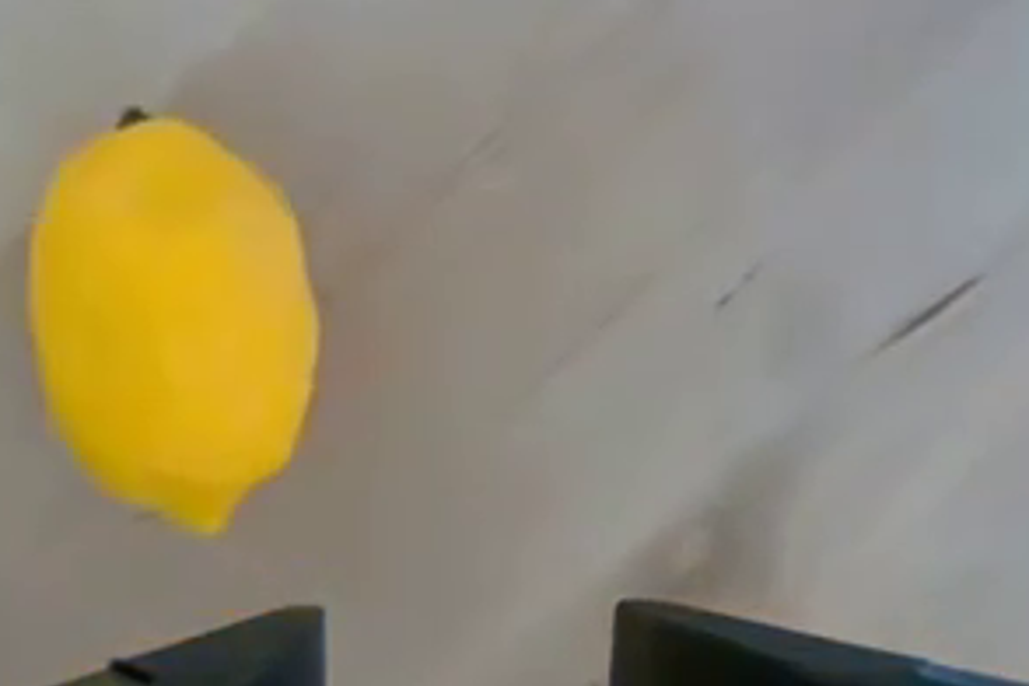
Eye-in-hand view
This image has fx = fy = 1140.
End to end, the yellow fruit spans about 6.6 cm.
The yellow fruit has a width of 4.6 cm.
